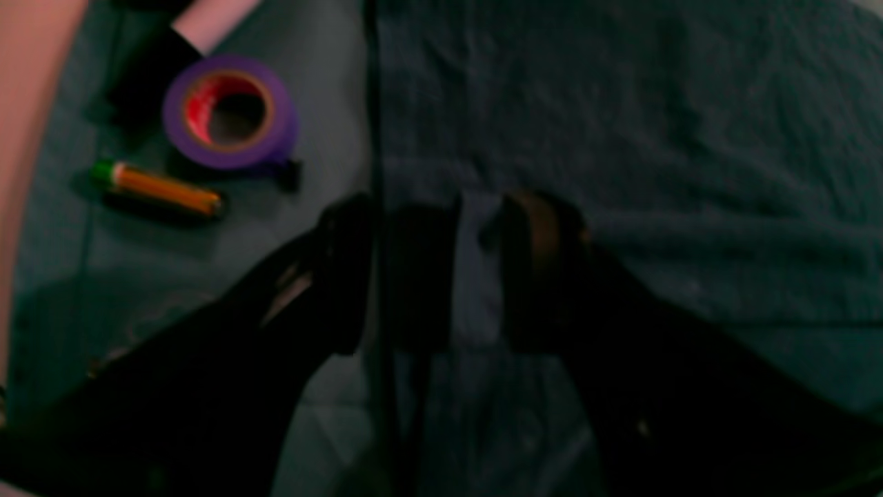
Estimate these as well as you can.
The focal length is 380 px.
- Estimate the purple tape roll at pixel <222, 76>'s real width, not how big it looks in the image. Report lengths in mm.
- 56 mm
